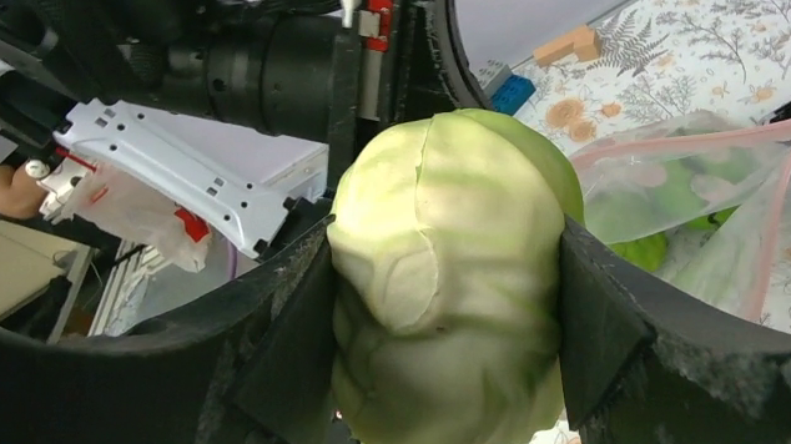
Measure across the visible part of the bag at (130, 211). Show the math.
Physical span ≈ 19.5 cm
Edges: (74, 191), (210, 240)
Apparent span = √((210 - 74)² + (240 - 191)²) = 145 px
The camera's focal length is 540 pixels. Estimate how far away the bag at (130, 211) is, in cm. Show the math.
Depth = focal length · physical span / apparent span = 540 · 19.5 / 145 = 72.6 cm
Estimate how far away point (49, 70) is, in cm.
22.5
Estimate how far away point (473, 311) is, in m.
0.11
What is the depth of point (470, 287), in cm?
10.9
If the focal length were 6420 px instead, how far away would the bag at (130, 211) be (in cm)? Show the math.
Depth = focal length · physical span / apparent span = 6420 · 19.5 / 145 = 863.4 cm
